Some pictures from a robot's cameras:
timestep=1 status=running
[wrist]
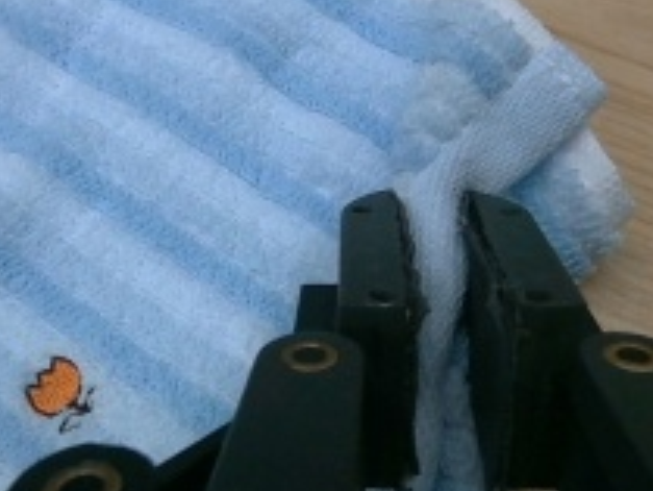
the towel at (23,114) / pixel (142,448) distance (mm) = 71
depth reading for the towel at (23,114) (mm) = 126
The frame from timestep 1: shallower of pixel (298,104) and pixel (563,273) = pixel (563,273)
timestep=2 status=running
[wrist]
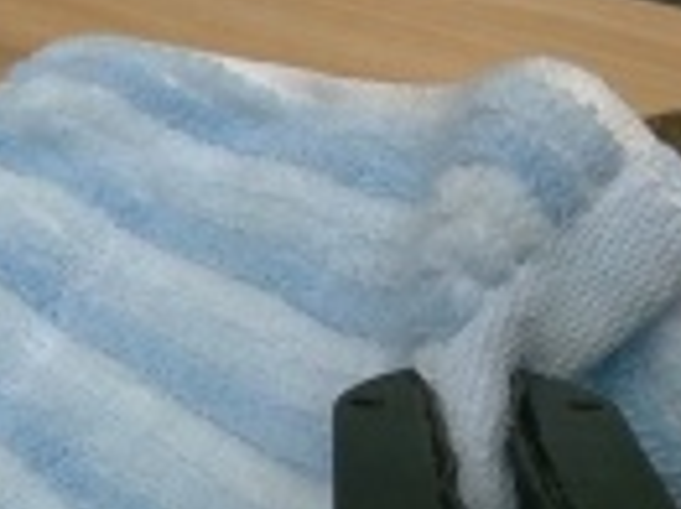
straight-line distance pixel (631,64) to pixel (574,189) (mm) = 305
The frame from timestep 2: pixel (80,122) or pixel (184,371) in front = pixel (184,371)
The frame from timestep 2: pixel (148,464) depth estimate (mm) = 142
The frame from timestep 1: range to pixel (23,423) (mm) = 90
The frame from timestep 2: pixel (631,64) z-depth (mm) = 394
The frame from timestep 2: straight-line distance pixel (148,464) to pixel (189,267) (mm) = 36
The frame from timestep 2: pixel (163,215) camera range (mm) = 175
